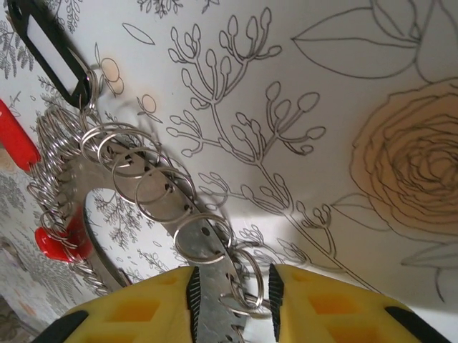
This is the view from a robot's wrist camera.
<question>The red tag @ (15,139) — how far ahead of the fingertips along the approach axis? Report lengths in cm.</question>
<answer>Roughly 9.0 cm ahead of the tips.</answer>
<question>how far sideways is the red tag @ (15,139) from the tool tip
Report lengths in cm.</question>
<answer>Something like 13.0 cm to the left.</answer>
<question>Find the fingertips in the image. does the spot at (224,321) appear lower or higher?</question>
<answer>In the image, the spot at (224,321) appears lower than the fingertips.</answer>
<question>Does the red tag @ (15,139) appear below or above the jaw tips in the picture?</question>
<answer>The red tag @ (15,139) appears above the jaw tips in the picture.</answer>
